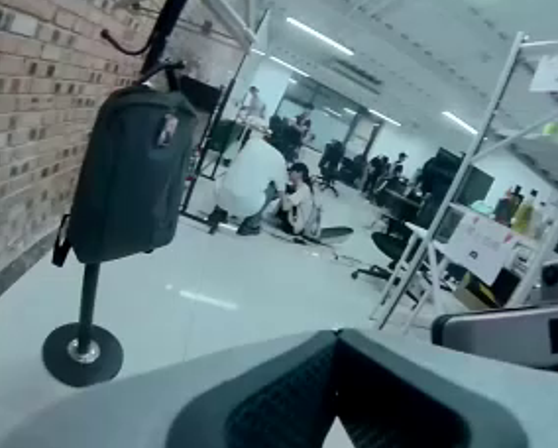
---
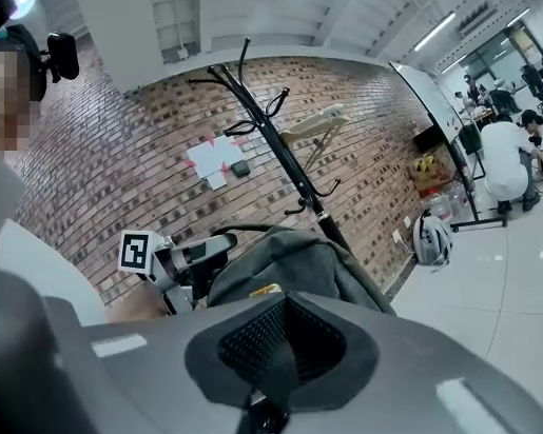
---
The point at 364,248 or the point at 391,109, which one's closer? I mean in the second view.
the point at 364,248

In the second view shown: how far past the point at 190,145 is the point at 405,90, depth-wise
2.9 feet

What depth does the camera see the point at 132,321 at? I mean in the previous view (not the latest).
4.3 feet

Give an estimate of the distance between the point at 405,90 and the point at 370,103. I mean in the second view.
5.4 feet

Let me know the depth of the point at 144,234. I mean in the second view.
0.7 feet

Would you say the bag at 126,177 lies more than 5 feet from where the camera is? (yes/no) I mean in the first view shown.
no

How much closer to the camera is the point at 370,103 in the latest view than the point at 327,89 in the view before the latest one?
8.7 feet

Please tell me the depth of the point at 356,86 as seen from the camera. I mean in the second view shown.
4.5 feet

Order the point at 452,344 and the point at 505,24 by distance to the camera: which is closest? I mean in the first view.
the point at 452,344

